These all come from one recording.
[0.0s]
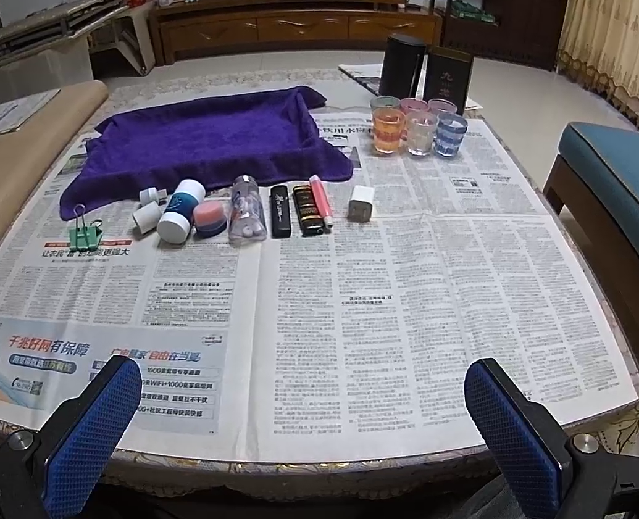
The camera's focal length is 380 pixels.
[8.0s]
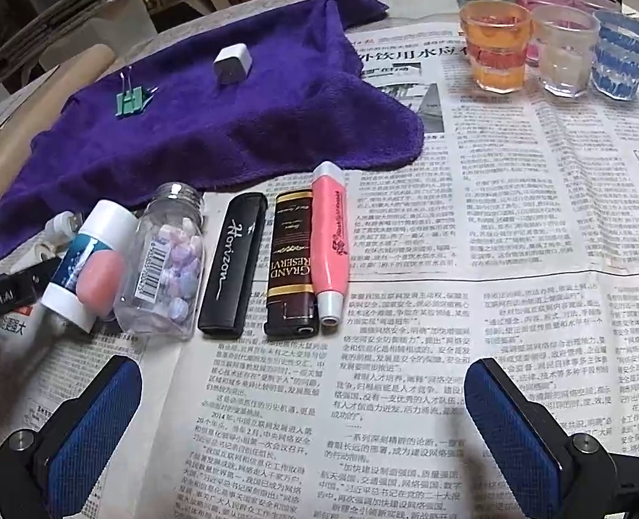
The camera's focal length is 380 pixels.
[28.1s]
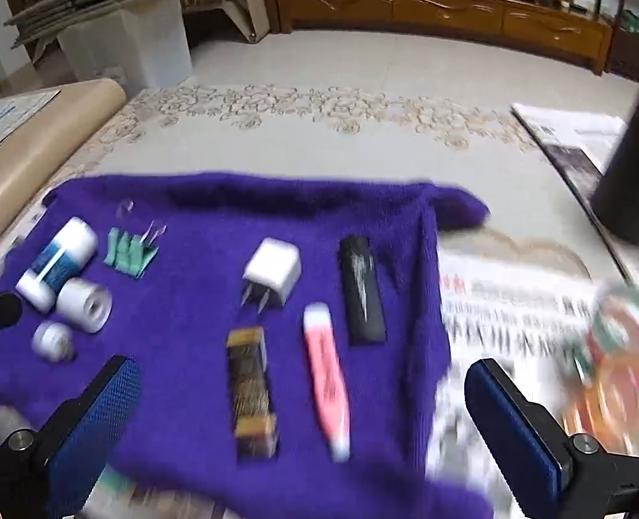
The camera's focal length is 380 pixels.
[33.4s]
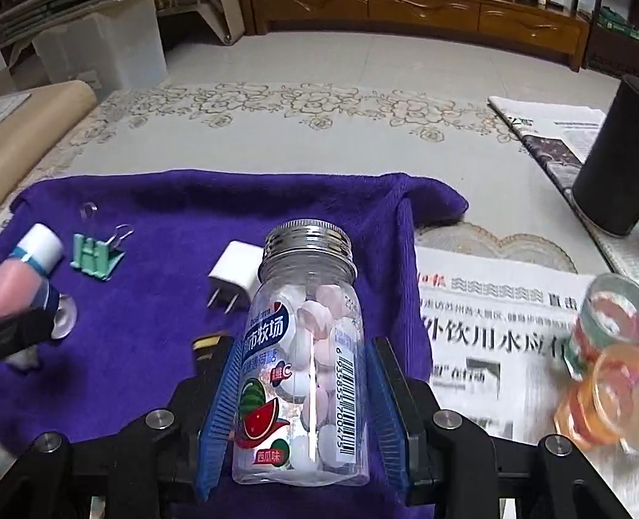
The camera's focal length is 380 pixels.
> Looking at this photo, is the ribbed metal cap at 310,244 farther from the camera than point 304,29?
no
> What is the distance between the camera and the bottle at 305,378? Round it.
9 cm
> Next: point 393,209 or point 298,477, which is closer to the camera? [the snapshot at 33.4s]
point 298,477
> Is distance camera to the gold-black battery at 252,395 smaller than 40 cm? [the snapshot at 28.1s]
yes
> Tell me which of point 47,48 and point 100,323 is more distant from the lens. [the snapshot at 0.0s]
point 47,48
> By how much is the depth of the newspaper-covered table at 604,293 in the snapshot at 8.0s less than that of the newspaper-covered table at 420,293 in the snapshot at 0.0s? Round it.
23 cm
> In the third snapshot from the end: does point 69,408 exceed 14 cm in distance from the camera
no
